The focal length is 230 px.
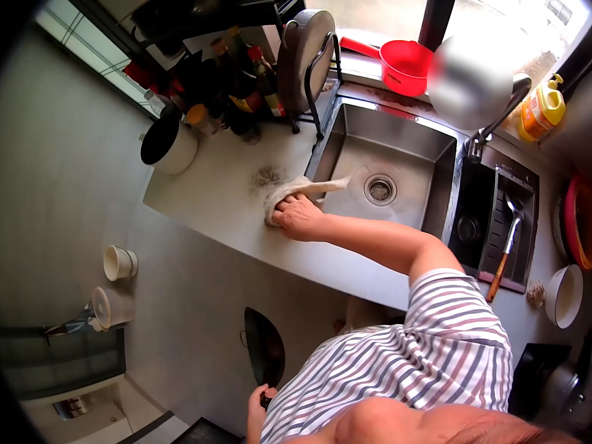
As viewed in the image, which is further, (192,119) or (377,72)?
(192,119)

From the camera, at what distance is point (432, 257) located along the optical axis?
0.295 meters

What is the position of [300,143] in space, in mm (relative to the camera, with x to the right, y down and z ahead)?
(9, -218, 604)

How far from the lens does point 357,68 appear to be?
22.55 inches

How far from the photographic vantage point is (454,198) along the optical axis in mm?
489

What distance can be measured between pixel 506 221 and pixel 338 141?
25.41 inches

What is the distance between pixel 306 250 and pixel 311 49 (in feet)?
1.500

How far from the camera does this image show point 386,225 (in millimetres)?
384

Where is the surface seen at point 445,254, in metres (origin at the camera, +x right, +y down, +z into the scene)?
(0.229, 0.051, 0.292)

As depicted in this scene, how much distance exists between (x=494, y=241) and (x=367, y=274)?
0.435m

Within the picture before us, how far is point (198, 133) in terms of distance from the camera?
67.7 cm

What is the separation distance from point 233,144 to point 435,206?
2.095ft

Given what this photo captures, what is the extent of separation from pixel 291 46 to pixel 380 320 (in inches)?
27.70

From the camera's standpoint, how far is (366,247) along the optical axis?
373mm

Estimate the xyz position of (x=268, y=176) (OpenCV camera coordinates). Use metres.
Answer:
(-0.075, -0.123, 0.607)

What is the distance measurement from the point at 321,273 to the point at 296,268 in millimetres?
62

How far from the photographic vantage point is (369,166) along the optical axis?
0.747 m

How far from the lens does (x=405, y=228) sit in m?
0.366

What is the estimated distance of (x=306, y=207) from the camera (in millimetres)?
457
